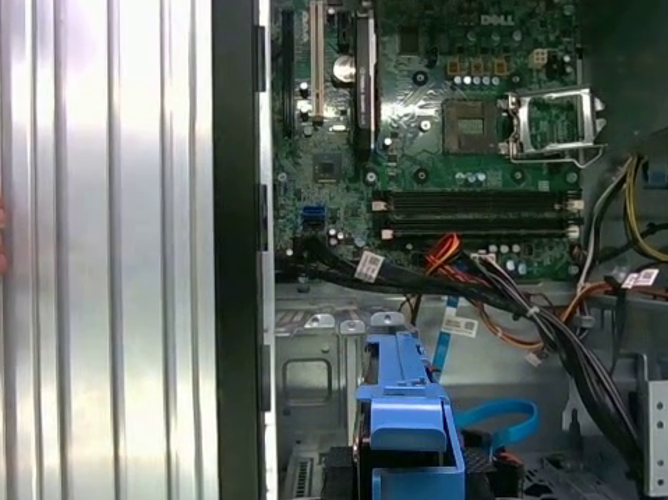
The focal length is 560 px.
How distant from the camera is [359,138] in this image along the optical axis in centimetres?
35.4

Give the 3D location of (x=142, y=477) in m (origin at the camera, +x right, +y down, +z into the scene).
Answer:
(-0.146, 0.174, 0.427)

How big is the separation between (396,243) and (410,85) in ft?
0.40

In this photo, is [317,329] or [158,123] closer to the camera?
[317,329]

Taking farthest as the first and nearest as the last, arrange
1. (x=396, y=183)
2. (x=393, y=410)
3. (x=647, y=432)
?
(x=396, y=183) > (x=647, y=432) > (x=393, y=410)

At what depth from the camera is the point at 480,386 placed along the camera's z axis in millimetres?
433

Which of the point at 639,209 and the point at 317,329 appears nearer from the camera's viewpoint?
the point at 317,329

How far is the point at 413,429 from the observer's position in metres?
0.12

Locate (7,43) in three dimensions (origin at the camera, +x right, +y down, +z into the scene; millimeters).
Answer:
(-247, -157, 435)

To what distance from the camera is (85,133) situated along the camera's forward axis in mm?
434

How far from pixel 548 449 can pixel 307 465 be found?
0.20m

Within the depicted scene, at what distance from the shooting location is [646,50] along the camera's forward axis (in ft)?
1.12

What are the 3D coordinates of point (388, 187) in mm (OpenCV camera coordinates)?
(41, -47, 418)

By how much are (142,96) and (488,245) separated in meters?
0.29

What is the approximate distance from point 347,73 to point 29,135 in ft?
0.81

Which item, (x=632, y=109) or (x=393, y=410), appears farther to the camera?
(x=632, y=109)

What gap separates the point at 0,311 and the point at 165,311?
12.3 cm

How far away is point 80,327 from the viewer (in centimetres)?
43.0

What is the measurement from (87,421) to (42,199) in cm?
17.2

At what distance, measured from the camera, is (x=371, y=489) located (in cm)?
11.9

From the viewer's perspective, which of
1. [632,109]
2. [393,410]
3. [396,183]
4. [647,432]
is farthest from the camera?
[396,183]

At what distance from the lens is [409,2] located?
422mm

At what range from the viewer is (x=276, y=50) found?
415mm
